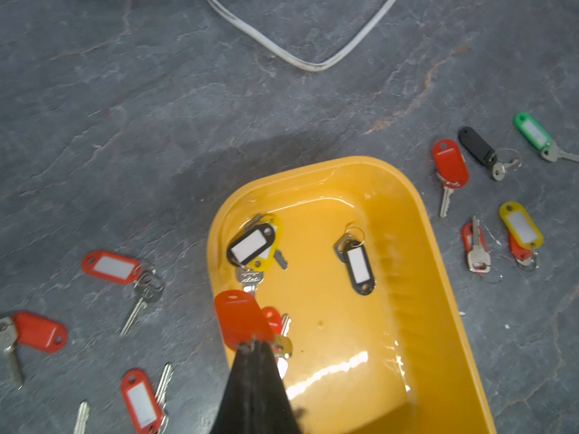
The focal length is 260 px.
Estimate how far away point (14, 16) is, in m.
0.243
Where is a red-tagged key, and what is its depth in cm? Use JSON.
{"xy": [104, 265], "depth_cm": 22.0}
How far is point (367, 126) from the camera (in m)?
0.268
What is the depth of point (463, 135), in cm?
27.6
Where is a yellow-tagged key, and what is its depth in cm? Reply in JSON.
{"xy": [524, 230], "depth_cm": 26.2}
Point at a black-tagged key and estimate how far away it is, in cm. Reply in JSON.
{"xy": [479, 148], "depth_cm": 27.6}
